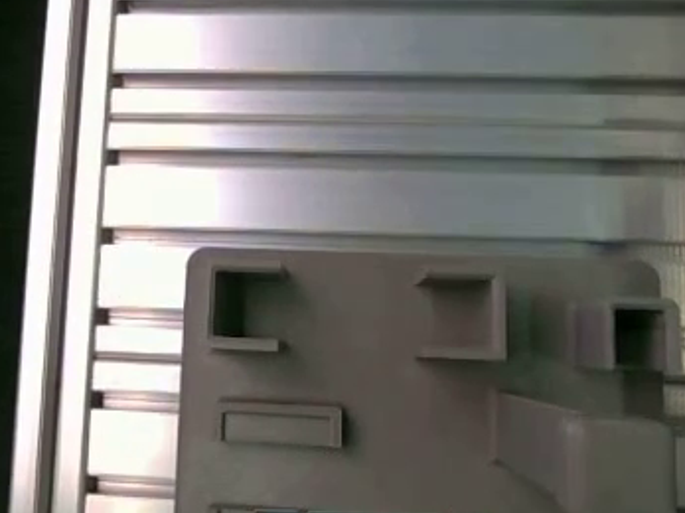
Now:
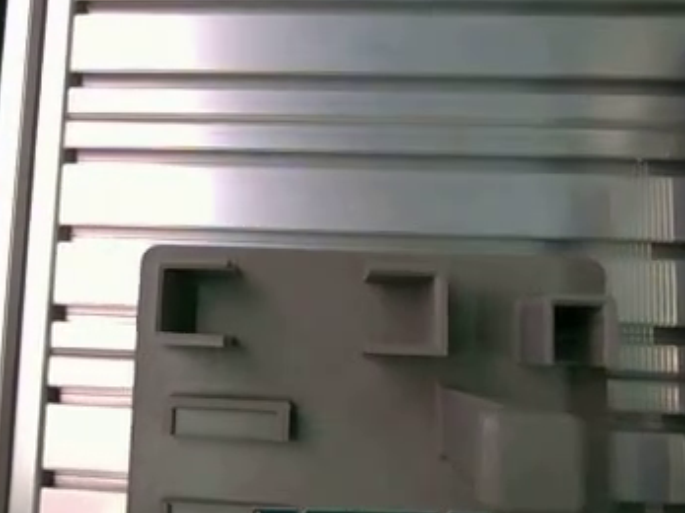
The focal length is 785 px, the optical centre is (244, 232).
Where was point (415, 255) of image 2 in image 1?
[462, 257]
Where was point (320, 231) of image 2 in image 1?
[368, 234]
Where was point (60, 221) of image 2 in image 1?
[103, 224]
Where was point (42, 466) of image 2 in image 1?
[86, 472]
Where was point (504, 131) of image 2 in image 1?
[554, 132]
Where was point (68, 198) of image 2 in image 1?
[110, 200]
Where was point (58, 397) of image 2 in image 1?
[101, 402]
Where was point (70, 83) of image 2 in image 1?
[112, 84]
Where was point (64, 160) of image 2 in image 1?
[106, 162]
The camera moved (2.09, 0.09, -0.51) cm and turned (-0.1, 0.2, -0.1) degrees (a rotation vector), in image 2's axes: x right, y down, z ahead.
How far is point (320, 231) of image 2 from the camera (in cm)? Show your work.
In image 1: (368, 234)
Lens distortion: small
With the camera's turn undone = (368, 234) rotated by (0.1, -0.2, 0.1) degrees = (365, 233)
Disparity in x = 365 − 320 = 45 px
Pixels from centre = 365 − 244 = 121 px
Depth = (focal length × move right − pixels from centre × move ahead) / disparity = (785 × 2.09 − 121 × (-0.51)) / 45 = (1640.65 − (-61.71)) / 45 = 1702.36 / 45 = 37.8 cm
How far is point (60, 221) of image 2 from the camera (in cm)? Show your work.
In image 1: (103, 224)
Lens distortion: small
With the camera's turn undone = (103, 224) rotated by (0.1, -0.2, 0.1) degrees = (100, 222)
Disparity in x = 100 − 60 = 40 px
Pixels from centre = 100 − 244 = -144 px
Depth = (focal length × move right − pixels from centre × move ahead) / disparity = (785 × 2.09 − (-144) × (-0.51)) / 40 = (1640.65 − 73.44) / 40 = 1567.21 / 40 = 39.2 cm
